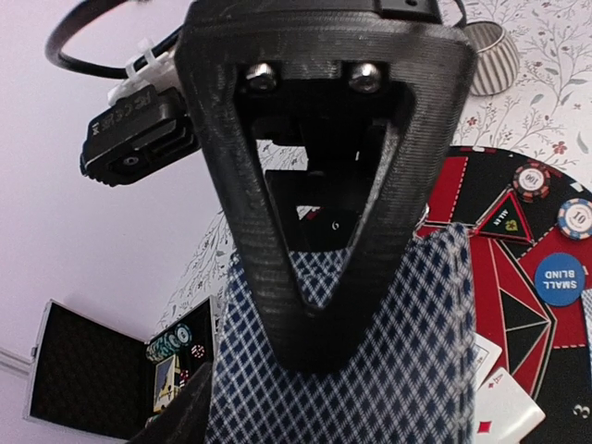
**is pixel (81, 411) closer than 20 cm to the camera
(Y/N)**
N

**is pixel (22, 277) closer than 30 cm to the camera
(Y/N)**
N

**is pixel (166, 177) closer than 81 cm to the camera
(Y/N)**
Y

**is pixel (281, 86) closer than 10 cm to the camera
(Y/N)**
Y

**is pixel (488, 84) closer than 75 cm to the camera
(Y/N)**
Y

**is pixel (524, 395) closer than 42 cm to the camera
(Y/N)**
Y

